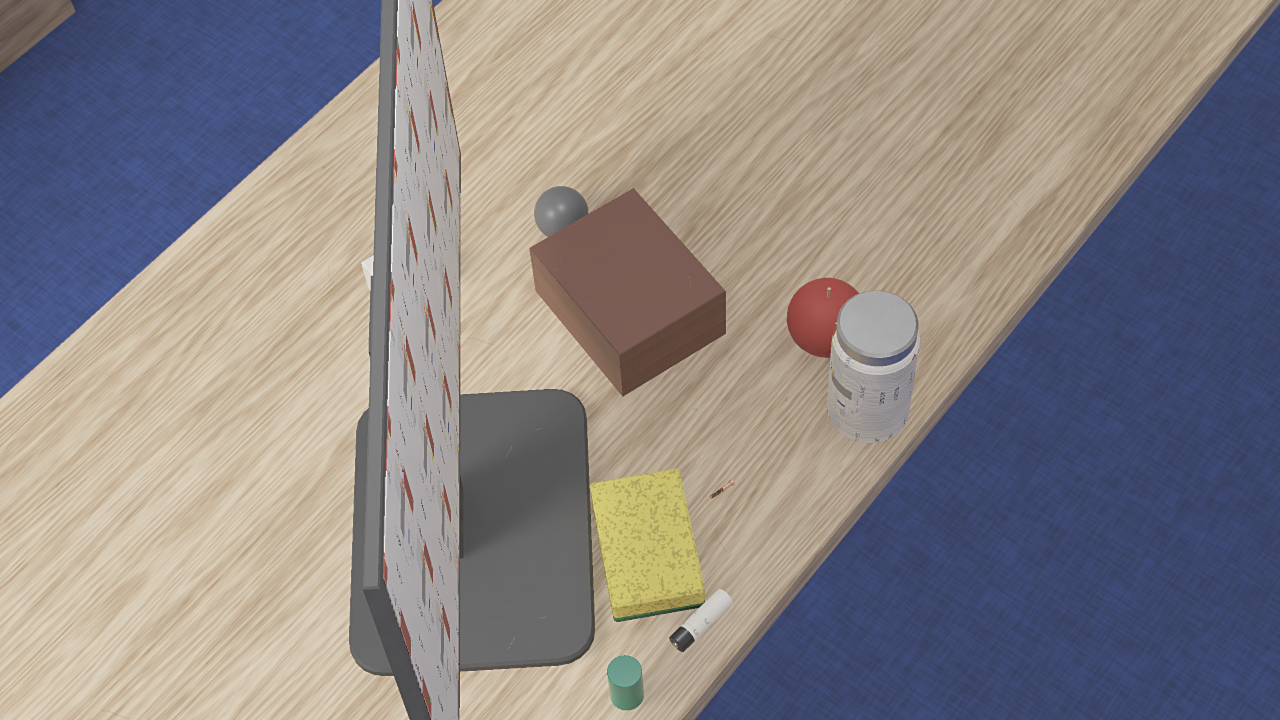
| the monitor at pixel (418, 436) distance to camera | 3.5 ft |
| estimated depth of the ball at pixel (559, 209) | 4.9 ft |
| pixel (533, 637) distance to camera | 4.4 ft |
| the battery at pixel (700, 620) / the jar at pixel (872, 366) distance | 0.7 ft |
